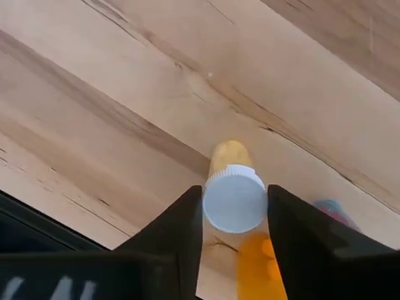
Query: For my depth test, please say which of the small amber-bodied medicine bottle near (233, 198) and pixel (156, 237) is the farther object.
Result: The small amber-bodied medicine bottle near (233, 198).
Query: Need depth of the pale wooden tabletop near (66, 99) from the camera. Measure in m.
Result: 0.167 metres.
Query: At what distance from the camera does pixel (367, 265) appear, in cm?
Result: 4.5 centimetres.
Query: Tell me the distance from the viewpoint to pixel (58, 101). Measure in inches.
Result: 6.6 inches.
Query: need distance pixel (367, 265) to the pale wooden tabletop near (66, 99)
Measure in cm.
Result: 17.1 centimetres.
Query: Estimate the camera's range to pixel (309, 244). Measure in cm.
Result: 6.6 centimetres.
